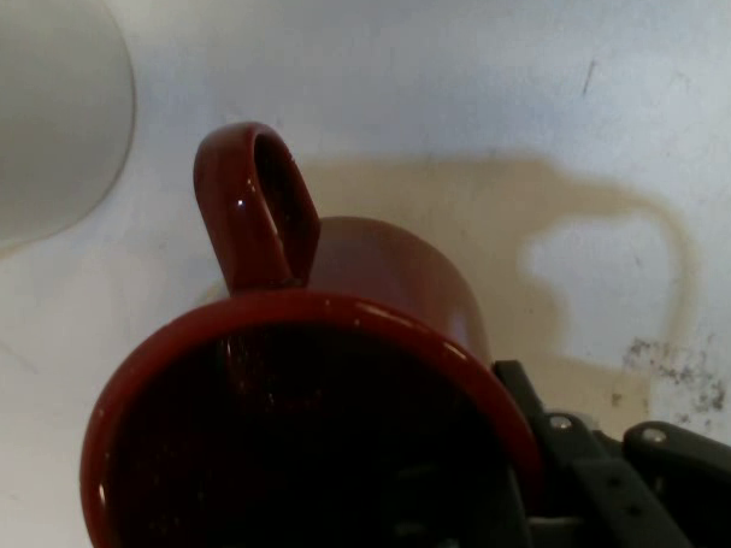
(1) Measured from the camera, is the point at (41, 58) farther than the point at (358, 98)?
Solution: No.
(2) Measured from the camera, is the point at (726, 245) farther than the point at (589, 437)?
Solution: Yes.
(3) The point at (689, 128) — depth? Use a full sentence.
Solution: Along the camera's viewing axis, the point at (689, 128) is 22.4cm out.
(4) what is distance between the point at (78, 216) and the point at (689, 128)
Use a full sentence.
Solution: distance from the point at (78, 216) to the point at (689, 128) is roughly 20.3cm
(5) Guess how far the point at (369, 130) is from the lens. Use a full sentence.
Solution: The scene depth at the point at (369, 130) is 24.0cm.
